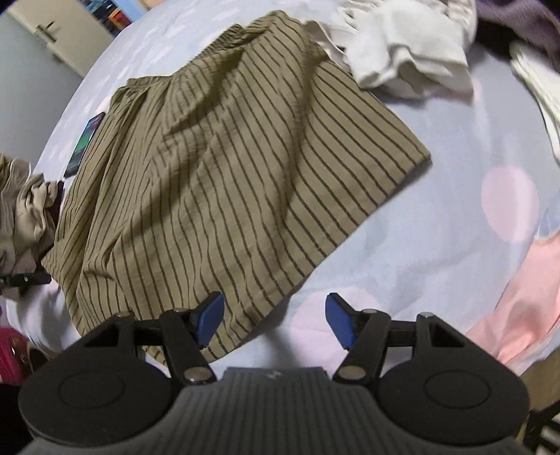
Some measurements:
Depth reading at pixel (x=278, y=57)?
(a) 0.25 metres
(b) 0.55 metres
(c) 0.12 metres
a
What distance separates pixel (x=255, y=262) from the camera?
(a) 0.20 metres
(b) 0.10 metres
a
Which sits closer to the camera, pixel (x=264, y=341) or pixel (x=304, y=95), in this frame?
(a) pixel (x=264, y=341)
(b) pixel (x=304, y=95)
a
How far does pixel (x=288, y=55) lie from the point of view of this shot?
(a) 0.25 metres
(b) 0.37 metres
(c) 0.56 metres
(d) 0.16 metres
a
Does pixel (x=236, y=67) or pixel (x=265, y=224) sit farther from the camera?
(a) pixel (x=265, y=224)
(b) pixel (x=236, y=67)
b
